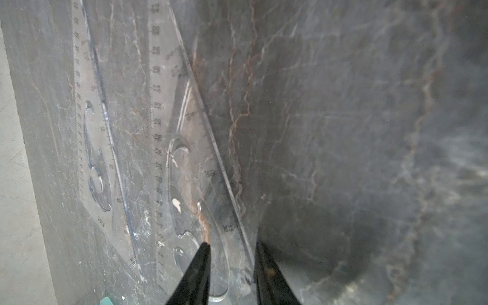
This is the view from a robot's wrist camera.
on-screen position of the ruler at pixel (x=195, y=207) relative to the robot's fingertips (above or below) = above
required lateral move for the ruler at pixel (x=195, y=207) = left
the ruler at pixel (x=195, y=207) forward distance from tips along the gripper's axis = 26 mm
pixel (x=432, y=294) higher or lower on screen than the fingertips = lower
